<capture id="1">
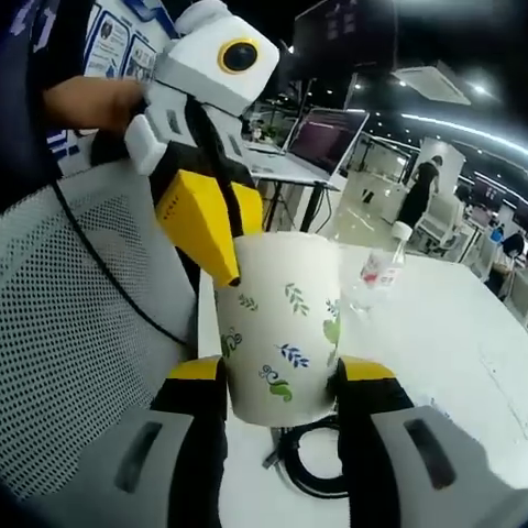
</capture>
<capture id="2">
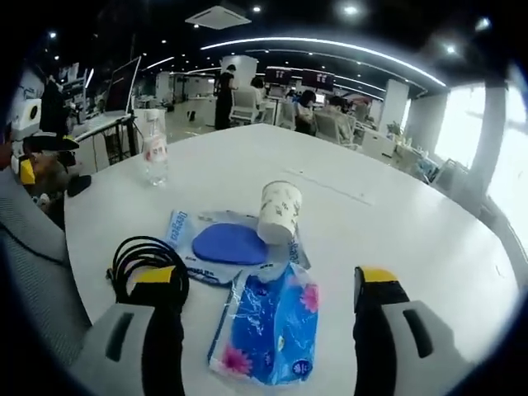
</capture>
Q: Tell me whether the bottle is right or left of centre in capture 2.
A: Left
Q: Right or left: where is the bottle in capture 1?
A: Right
